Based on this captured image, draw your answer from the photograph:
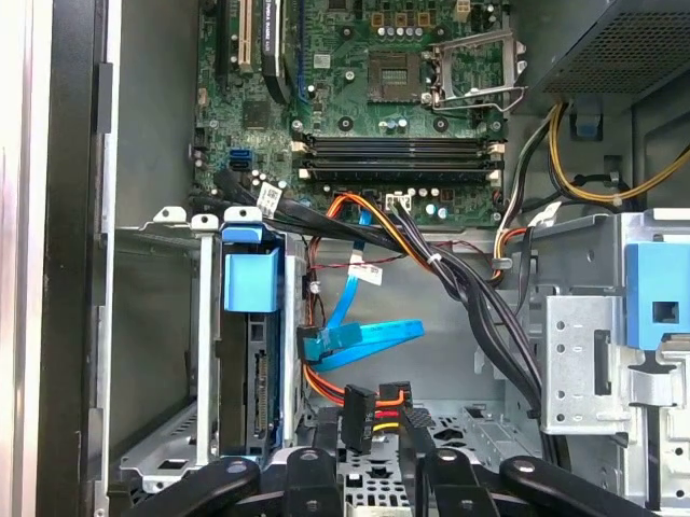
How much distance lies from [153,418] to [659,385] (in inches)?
10.57

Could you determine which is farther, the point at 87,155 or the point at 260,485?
the point at 87,155

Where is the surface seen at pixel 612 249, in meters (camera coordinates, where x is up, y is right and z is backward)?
(0.006, 0.124, -0.194)

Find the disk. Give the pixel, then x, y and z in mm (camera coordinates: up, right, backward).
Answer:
[249,362], at (-46, -43, -198)

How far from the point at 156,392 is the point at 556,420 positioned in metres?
0.231

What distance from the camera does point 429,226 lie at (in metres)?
0.337

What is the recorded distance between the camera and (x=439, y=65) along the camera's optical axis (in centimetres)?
33.1

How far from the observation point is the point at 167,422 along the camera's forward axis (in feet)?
0.850

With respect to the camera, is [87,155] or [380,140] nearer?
[87,155]

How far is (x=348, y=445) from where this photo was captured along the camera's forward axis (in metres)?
0.170

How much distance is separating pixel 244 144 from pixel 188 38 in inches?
3.51

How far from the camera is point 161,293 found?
0.291 meters

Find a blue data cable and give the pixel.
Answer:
(367,337)

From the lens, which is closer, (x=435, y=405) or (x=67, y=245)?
(x=67, y=245)

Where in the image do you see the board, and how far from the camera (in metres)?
[399,97], 0.336 metres

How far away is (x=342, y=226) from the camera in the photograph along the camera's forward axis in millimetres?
273

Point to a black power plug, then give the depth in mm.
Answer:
(360, 415), 166 mm

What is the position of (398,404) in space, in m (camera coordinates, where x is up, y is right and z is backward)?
(-0.064, 0.025, -0.195)

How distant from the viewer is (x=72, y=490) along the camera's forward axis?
0.580 ft

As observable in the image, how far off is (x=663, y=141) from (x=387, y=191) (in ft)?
0.667

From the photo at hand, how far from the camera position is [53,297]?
179 millimetres
